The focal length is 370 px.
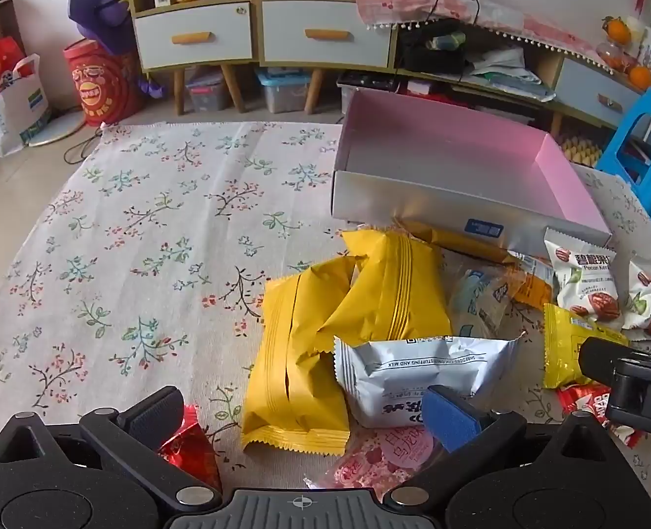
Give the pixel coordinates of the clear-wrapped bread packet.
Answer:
[482,300]

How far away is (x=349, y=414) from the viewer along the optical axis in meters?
0.166

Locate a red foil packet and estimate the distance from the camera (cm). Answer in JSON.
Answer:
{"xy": [190, 445], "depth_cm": 14.8}

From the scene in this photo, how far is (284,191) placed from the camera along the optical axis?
33.2cm

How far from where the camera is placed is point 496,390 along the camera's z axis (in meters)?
0.204

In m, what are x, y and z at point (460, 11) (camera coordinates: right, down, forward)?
(0.392, -0.729, 0.812)

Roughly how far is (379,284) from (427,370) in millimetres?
55

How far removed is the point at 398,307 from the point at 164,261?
0.192 metres

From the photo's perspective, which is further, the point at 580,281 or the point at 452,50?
the point at 452,50

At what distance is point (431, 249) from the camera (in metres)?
0.214

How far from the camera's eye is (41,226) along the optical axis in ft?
0.973

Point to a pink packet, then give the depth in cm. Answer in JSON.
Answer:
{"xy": [382, 458], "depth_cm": 15.2}

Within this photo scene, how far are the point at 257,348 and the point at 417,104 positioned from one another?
336 millimetres

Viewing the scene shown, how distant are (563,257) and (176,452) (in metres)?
0.294

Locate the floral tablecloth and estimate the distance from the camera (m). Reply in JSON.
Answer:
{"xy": [131, 236], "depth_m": 0.288}

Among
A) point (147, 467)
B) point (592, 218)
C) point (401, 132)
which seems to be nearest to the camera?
point (147, 467)

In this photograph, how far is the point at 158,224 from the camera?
0.299 metres

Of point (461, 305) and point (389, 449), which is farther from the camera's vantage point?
point (461, 305)

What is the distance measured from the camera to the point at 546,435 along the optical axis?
77 millimetres

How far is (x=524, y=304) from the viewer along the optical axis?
251mm

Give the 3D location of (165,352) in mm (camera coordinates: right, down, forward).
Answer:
(-104, 56, 218)
